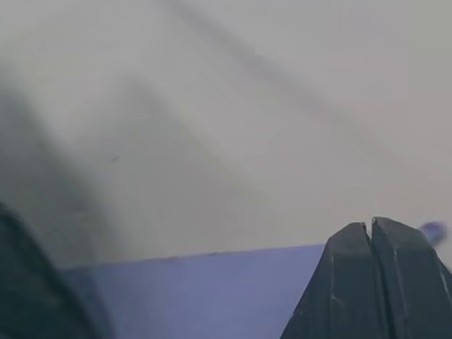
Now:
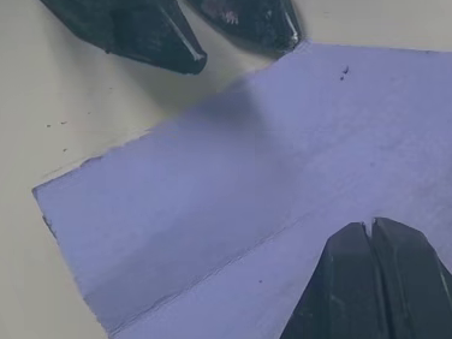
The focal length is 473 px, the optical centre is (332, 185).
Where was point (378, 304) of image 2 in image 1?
on the gripper
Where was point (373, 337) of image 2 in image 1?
on the gripper
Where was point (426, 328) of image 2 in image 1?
on the gripper
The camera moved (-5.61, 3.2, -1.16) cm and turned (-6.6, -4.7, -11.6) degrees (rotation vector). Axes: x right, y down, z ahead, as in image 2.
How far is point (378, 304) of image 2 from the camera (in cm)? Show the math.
Same point in image 1: it moves with the camera, so can't triangulate
Depth by eye ≈ 6.8 cm
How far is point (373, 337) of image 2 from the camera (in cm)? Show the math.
Same point in image 1: it moves with the camera, so can't triangulate
Depth by eye ≈ 6.3 cm
